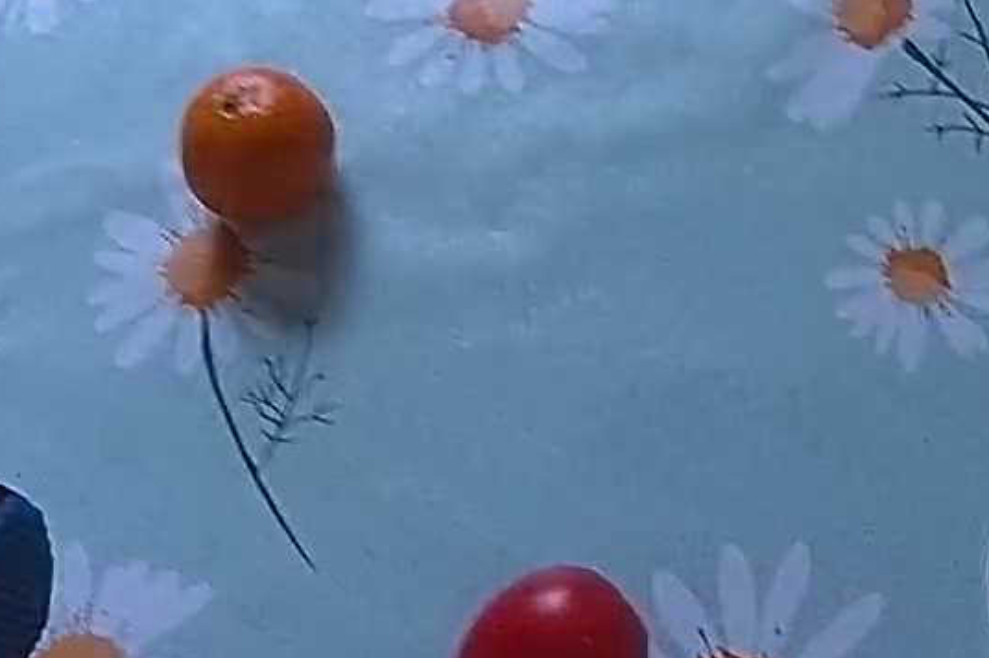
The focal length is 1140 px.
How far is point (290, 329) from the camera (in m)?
0.25
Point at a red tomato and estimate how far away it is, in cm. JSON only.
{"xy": [554, 649], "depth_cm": 18.5}
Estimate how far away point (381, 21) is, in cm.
29.8
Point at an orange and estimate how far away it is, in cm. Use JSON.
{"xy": [255, 133], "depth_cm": 24.8}
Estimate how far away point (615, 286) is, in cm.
24.9
